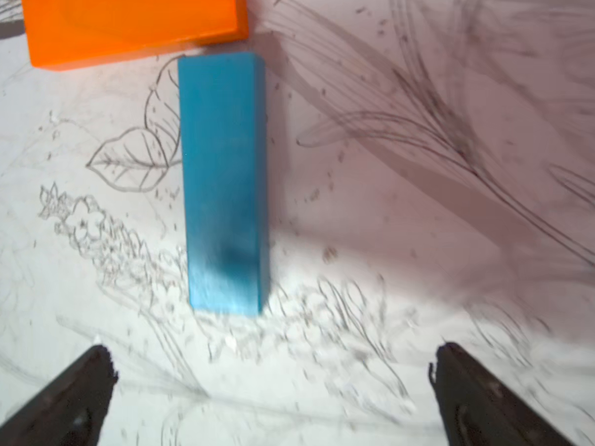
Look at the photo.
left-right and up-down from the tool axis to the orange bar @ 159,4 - left: 4.2 cm; up: 8.6 cm
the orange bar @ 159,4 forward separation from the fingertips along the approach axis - 6.9 cm
